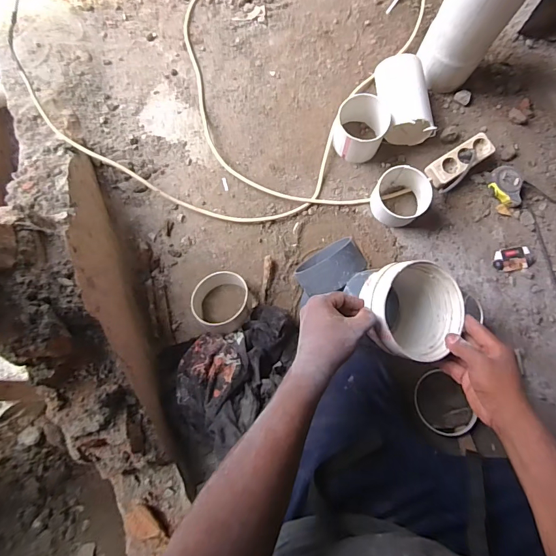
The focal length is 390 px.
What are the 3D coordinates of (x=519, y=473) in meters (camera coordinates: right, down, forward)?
(0.262, 0.207, 0.447)

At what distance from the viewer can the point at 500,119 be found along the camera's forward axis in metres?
0.931

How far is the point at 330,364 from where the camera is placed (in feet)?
1.537

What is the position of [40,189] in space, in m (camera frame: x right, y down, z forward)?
(-0.435, -0.167, 0.731)

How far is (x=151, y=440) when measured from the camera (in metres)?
0.702

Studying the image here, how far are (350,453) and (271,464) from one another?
20.2 cm

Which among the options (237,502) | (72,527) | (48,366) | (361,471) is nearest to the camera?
(237,502)

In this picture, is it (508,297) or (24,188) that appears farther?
(508,297)

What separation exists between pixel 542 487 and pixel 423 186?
0.569 m

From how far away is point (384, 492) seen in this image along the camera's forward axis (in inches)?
21.89

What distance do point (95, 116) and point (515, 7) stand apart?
3.139 ft

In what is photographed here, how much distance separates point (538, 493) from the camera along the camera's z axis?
0.418 metres

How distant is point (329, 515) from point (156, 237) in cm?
64.0

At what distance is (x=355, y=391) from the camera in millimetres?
642

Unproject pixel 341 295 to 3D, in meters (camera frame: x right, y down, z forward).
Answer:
(0.087, 0.020, 0.533)

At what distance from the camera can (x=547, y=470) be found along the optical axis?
1.356 feet

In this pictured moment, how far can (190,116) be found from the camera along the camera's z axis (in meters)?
0.967

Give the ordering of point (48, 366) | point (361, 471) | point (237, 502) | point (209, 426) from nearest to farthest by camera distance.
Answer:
point (237, 502)
point (361, 471)
point (48, 366)
point (209, 426)

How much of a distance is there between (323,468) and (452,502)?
19.5cm

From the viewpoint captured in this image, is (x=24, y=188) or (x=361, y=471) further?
(x=24, y=188)

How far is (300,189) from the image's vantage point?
91.2cm

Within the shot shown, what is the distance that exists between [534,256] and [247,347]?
0.660m

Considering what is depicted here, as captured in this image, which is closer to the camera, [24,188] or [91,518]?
[24,188]
